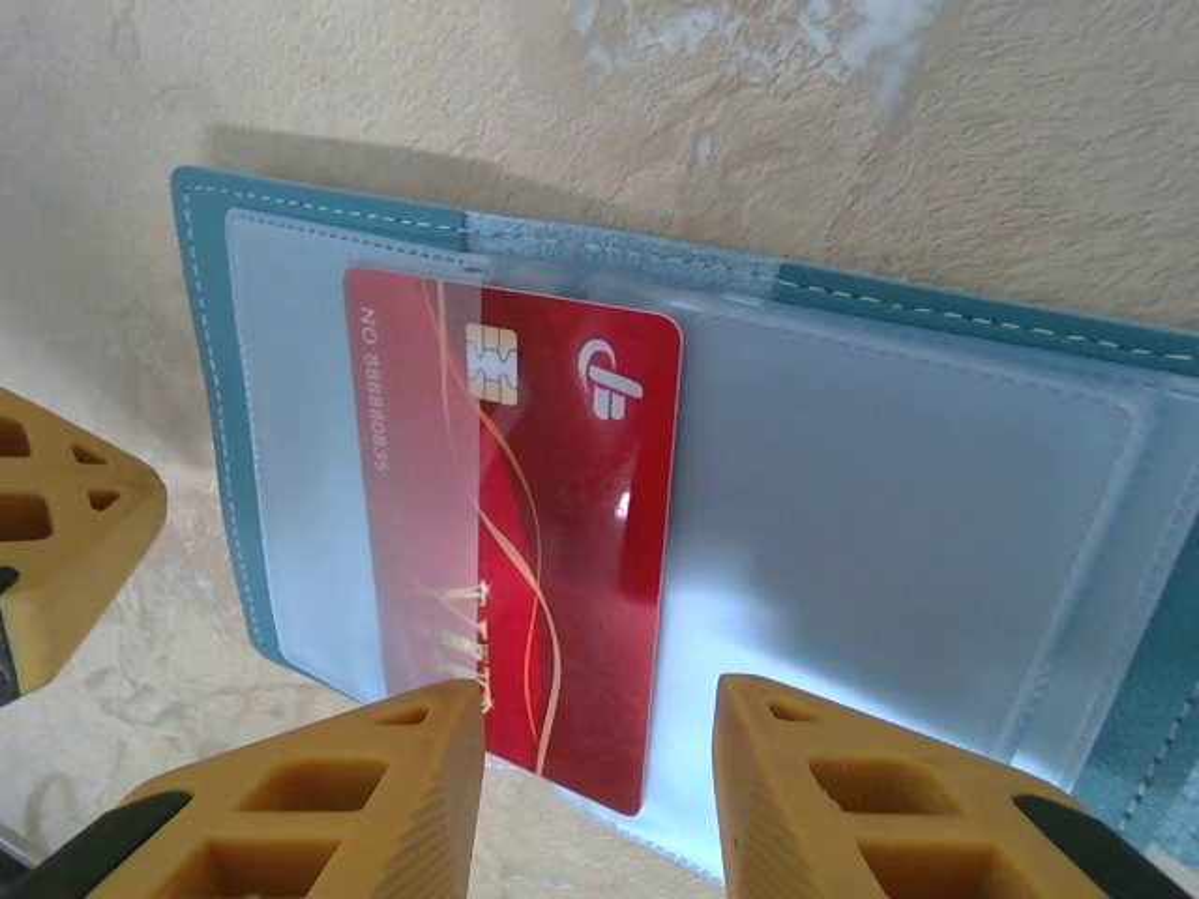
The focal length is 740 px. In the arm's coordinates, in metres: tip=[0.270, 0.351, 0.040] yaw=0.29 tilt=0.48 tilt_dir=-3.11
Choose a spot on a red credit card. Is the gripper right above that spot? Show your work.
Red credit card: at (562, 562)
Going straight down, the gripper lands at: (653, 641)
Gap right in the picture ≈ -0.015 m
Gap up in the picture ≈ 0.010 m
Picture right, in the arm's axes = (cos(yaw), sin(yaw)) = (cos(0.29), sin(0.29)) = (0.958, 0.286)
Picture up, in the arm's axes = (-sin(yaw), cos(yaw)) = (-0.286, 0.958)
Move = gap right · picture right + gap up · picture up = -0.015 · (0.958, 0.286) + 0.010 · (-0.286, 0.958) = (-0.017, 0.005) m
New position = tip + move = (0.270, 0.351) + (-0.017, 0.005) = (0.253, 0.356) m
Distance to move = √((-0.017)² + 0.005²) = 0.018 m
Lined up (within 0.02 m)? 0.018 < 0.02, so yes
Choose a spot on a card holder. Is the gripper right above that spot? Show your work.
Card holder: at (902, 487)
Going straight down, the gripper lands at: (653, 641)
Gap right in the picture ≈ 0.029 m
Gap up in the picture ≈ 0.029 m
Picture right, in the arm's axes = (cos(yaw), sin(yaw)) = (cos(0.29), sin(0.29)) = (0.958, 0.286)
Picture up, in the arm's axes = (-sin(yaw), cos(yaw)) = (-0.286, 0.958)
Move = gap right · picture right + gap up · picture up = 0.029 · (0.958, 0.286) + 0.029 · (-0.286, 0.958) = (0.019, 0.036) m
New position = tip + move = (0.270, 0.351) + (0.019, 0.036) = (0.289, 0.387) m
Distance to move = √(0.019² + 0.036²) = 0.041 m
Lined up (within 0.02 m)? 0.041 ≥ 0.02, so no
